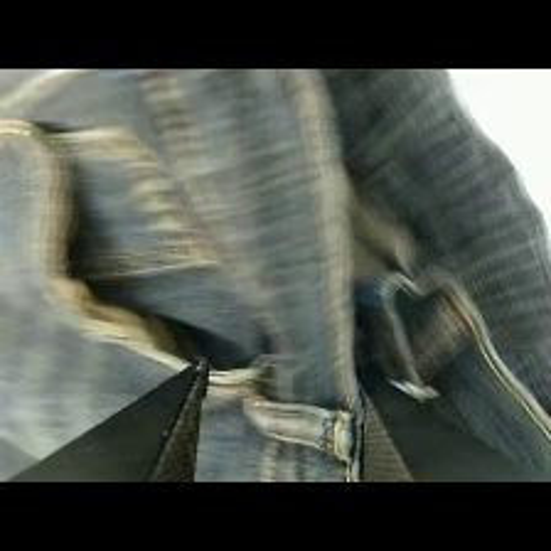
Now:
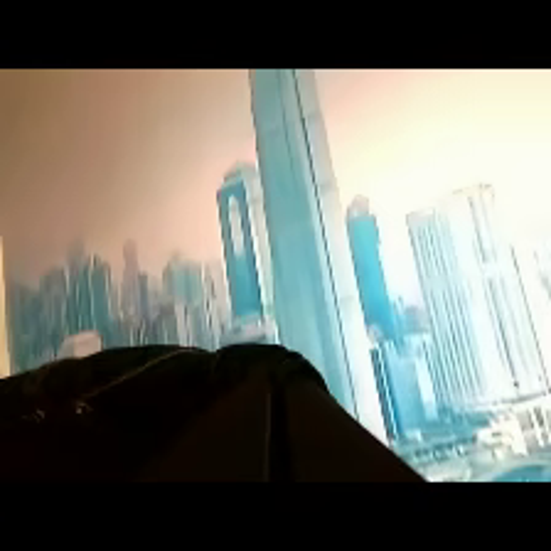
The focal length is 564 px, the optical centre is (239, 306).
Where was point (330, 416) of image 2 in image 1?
on the gripper
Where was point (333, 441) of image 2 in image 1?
on the gripper
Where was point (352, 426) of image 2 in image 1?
on the gripper
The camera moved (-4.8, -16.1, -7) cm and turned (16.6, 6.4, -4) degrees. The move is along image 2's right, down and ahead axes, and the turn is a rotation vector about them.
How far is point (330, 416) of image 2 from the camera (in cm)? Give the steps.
Match in image 1: it moves with the camera, so can't triangulate
Depth by eye ≈ 12.5 cm
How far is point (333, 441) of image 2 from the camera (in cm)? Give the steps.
Match in image 1: it moves with the camera, so can't triangulate
Depth by eye ≈ 11.3 cm
